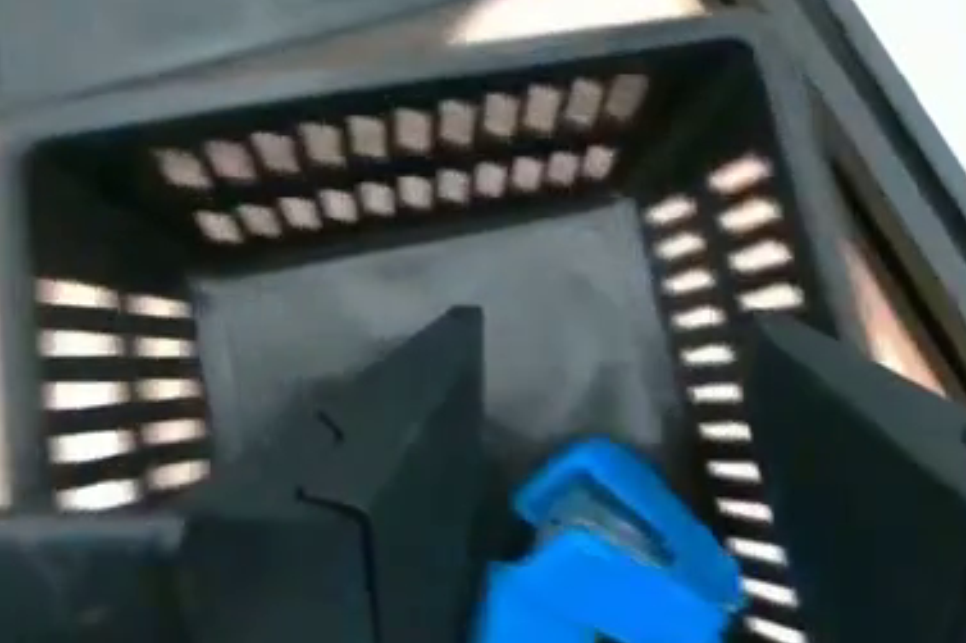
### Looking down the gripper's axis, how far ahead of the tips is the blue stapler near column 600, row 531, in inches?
0.4

